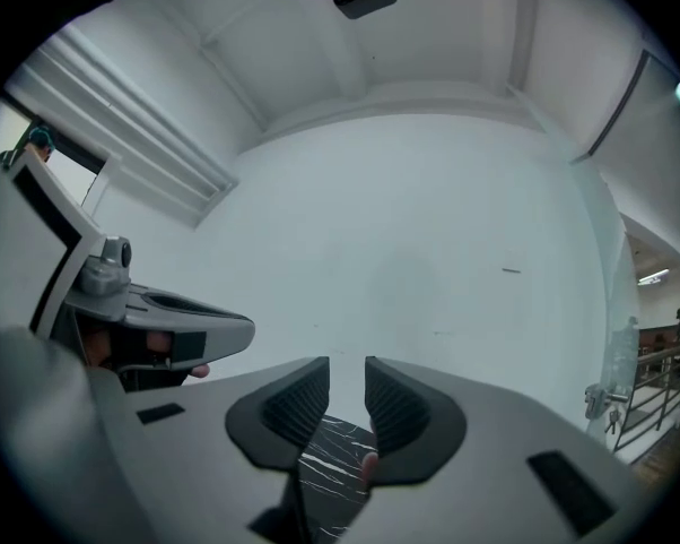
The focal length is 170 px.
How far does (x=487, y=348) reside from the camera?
1.534ft

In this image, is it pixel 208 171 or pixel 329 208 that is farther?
pixel 208 171

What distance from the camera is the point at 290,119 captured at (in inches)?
60.48

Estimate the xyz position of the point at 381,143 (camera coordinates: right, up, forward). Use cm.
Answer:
(24.1, 77.6, 87.2)

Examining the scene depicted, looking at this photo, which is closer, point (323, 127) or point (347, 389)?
point (347, 389)

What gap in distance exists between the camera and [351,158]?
902 millimetres

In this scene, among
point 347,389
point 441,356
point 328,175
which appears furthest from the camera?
point 328,175

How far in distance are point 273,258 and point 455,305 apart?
871 millimetres

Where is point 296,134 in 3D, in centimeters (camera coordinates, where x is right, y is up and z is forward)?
(-37.0, 114.9, 118.8)

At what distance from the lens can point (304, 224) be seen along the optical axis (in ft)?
2.87

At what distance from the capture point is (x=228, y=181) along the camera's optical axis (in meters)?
1.20

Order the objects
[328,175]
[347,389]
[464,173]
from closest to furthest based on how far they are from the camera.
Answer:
[347,389], [464,173], [328,175]

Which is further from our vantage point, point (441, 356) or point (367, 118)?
point (367, 118)

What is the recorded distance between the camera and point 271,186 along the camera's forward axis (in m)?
1.06

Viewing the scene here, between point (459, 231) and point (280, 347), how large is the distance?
943 mm

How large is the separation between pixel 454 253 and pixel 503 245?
0.23 metres

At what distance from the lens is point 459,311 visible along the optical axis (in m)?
0.54

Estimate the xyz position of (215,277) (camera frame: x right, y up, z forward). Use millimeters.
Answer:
(-848, -35, 1021)

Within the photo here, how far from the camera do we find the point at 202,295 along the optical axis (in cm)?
102.8

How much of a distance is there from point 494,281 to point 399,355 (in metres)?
0.47

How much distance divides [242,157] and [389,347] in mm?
2005

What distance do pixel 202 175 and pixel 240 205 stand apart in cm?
47.8

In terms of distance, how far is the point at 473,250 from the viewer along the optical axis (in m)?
0.57
